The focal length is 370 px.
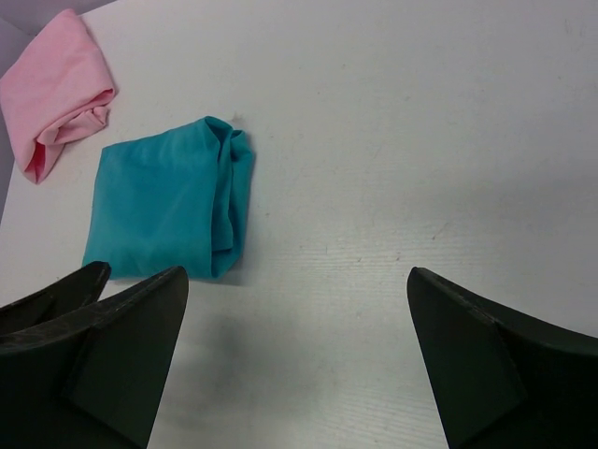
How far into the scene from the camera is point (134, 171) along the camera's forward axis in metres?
0.45

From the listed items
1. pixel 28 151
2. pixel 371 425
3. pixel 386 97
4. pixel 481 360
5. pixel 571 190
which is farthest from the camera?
pixel 28 151

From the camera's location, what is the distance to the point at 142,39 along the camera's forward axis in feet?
1.86

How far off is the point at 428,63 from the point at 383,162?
0.354 ft

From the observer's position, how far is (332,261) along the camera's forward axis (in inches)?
14.27

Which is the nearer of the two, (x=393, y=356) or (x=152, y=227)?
(x=393, y=356)

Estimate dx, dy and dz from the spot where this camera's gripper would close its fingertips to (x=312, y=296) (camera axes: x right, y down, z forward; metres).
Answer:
(0.018, 0.053, 0.215)

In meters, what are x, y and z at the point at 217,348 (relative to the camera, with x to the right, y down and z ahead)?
(-0.087, 0.136, 0.399)

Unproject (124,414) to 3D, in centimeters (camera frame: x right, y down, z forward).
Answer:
(-4.6, 5.2, 9.8)

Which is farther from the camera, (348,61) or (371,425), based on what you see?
(348,61)

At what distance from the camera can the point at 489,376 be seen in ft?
0.28

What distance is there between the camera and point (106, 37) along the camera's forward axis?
0.61m

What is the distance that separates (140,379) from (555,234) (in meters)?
0.31

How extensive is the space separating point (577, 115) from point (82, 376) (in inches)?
14.62

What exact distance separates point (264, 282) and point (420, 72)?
26.5 cm

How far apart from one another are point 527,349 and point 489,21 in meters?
0.37

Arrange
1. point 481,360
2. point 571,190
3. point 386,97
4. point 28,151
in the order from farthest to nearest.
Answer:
1. point 28,151
2. point 386,97
3. point 571,190
4. point 481,360

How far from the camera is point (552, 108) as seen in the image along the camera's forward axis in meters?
0.30

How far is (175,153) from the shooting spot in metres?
0.44

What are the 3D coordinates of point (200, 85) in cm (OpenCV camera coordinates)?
(-13.0, -18.4, 49.1)

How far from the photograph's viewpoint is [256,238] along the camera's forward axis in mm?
405

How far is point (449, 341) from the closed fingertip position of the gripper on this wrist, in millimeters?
66

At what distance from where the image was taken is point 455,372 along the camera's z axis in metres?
0.10

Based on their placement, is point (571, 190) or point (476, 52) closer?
point (571, 190)

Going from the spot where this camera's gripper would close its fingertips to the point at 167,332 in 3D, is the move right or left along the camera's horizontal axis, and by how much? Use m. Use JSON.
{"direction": "left", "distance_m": 0.043}

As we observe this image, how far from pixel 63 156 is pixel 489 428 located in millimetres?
684

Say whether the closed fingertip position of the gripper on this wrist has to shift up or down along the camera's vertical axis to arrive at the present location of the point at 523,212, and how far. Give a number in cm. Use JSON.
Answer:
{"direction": "up", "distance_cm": 2.7}
